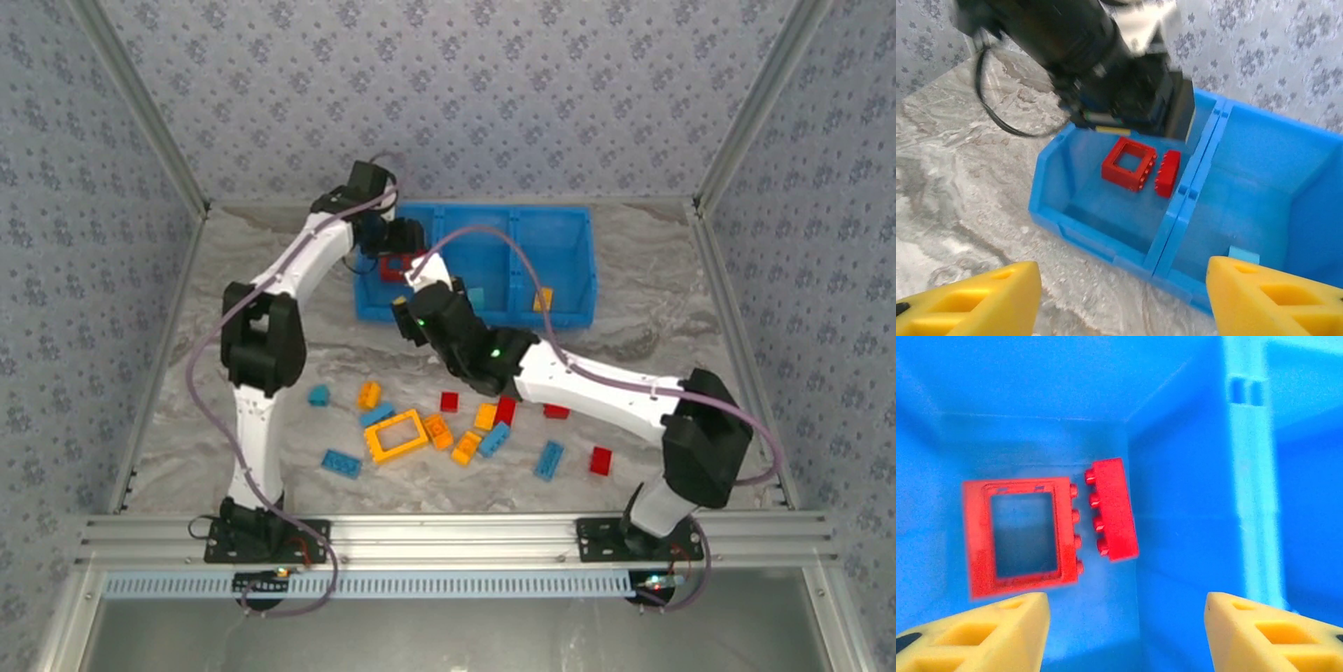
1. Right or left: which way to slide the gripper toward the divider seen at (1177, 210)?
Right.
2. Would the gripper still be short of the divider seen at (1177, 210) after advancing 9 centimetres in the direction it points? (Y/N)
Y.
